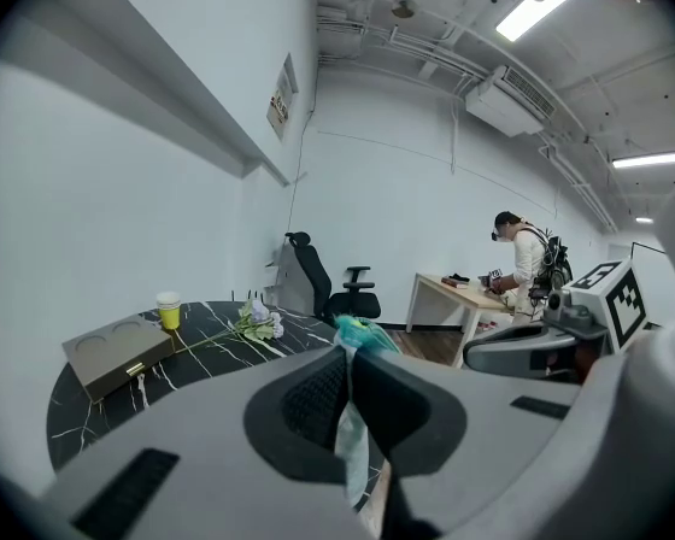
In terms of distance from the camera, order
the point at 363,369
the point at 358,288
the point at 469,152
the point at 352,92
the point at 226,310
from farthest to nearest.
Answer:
the point at 469,152 > the point at 352,92 > the point at 358,288 > the point at 226,310 > the point at 363,369

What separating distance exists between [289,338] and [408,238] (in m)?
1.758

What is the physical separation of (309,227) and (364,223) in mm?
584

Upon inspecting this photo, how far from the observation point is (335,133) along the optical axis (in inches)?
64.58

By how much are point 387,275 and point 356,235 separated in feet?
1.892

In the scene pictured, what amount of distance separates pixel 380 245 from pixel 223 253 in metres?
1.489

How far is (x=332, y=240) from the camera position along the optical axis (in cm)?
189.0

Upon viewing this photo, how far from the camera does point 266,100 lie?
730 mm

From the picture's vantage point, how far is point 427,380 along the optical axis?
0.062 m

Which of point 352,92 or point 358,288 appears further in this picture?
point 352,92

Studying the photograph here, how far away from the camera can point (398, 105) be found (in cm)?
157.3

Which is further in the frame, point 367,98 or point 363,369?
point 367,98

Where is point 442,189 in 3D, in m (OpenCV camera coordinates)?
(1.233, -0.932, 1.824)

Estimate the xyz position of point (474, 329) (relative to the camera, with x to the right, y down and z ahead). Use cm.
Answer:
(100.3, 45.7, 112.4)

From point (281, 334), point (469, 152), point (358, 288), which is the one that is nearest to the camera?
point (281, 334)

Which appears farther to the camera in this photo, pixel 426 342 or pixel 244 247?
pixel 426 342

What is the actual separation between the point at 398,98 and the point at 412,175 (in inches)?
39.03

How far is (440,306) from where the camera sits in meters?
2.137

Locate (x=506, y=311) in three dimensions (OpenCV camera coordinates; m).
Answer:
(1.283, 0.339, 1.066)

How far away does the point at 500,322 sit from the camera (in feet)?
6.570

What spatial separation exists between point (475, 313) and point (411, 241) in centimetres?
107.3

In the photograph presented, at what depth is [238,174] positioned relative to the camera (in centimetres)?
97.5

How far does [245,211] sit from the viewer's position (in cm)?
109.8
